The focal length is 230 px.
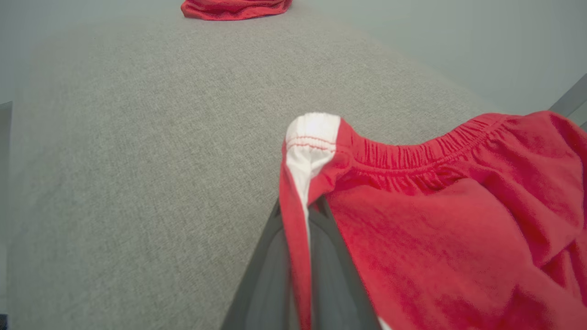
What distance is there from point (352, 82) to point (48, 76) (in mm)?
342

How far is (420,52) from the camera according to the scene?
1.856ft

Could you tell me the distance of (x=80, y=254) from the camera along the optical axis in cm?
13.1

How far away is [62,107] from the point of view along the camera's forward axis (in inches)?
8.22

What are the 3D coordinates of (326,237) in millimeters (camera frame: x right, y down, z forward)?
(10, 23, 71)

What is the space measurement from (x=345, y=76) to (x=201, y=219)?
0.20 metres

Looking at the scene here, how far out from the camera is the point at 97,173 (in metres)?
0.16

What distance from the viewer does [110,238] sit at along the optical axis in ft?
0.44

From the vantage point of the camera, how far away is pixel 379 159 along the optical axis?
0.16m

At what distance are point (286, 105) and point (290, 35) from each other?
156mm

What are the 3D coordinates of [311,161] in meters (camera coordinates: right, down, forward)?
(0.007, -0.001, 0.092)

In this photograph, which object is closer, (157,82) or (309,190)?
(309,190)

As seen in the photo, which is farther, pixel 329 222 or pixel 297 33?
pixel 297 33

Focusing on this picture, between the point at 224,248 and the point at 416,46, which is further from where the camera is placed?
the point at 416,46

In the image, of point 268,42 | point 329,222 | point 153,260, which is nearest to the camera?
point 329,222

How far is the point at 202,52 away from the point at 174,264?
235 millimetres

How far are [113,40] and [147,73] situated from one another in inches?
4.43

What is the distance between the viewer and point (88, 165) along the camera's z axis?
0.17 m

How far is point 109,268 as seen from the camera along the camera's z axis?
12.5 centimetres

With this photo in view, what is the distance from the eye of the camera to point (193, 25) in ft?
1.02

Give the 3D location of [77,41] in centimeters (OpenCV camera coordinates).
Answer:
(-28.5, -16.1, 28.3)

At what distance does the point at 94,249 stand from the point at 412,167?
0.697 feet

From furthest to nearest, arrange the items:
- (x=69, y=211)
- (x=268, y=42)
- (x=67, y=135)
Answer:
(x=268, y=42) → (x=67, y=135) → (x=69, y=211)
